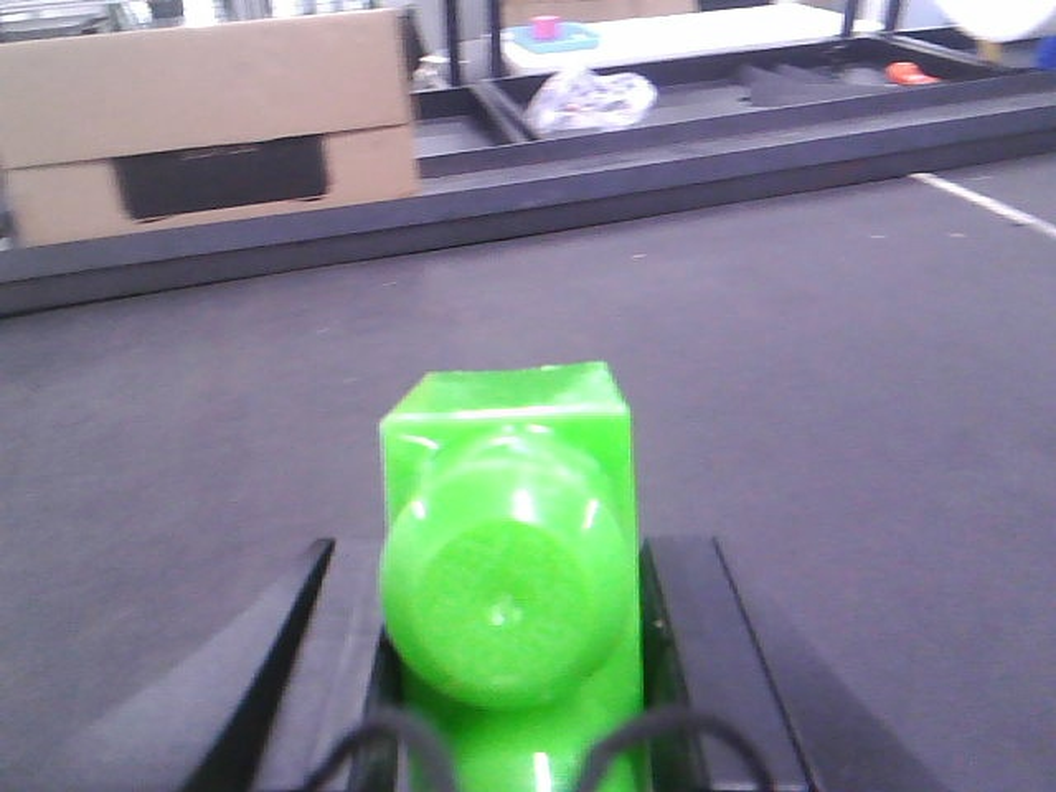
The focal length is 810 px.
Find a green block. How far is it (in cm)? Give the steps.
Pixel: (507, 497)
Edges: (380, 583), (638, 575)
Size in pixels = √((638 - 380)² + (583 - 575)²) = 258 px
True size ≈ 3.1 cm
Depth = focal length × true size / size in pixels = 810 × 3.1 / 258 = 9.7 cm
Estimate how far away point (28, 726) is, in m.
0.493
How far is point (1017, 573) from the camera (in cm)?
55.4
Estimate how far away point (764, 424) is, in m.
0.714
